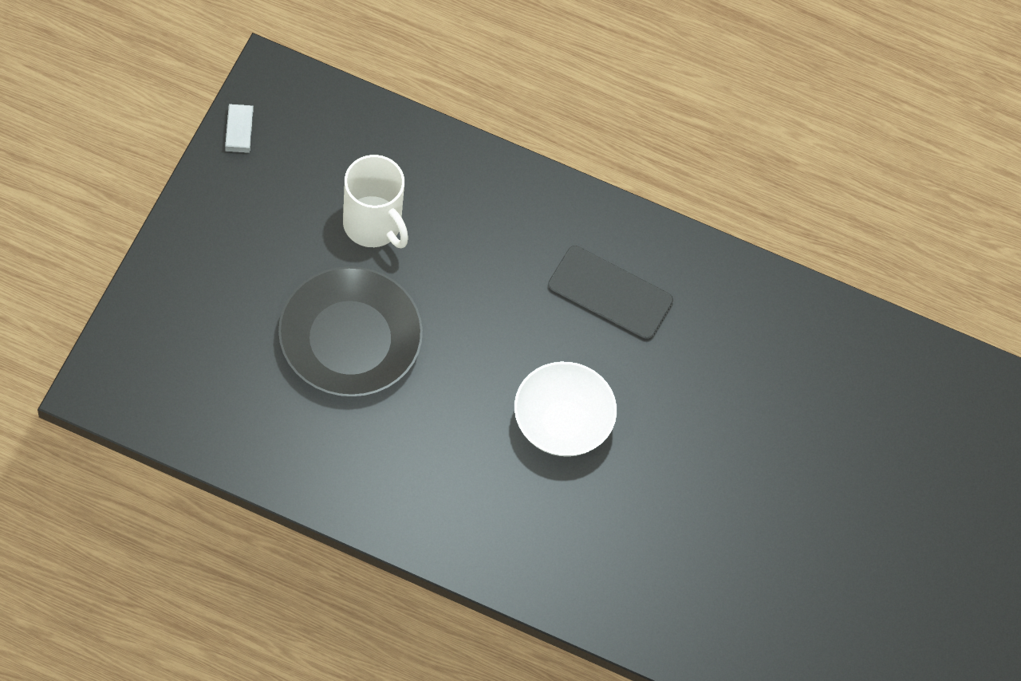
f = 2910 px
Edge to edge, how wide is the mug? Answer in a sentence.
The width of the mug is 0.08m.
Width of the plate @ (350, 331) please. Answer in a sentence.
From the image, the width of the plate @ (350, 331) is estimated at 0.19m.
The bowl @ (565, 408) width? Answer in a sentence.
Side to side, the width of the bowl @ (565, 408) is about 0.13m.
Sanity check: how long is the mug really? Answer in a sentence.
The longest visible dimension of the mug is 0.13m.
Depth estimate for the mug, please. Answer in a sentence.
The camera sees the mug at a depth of 3.92m.
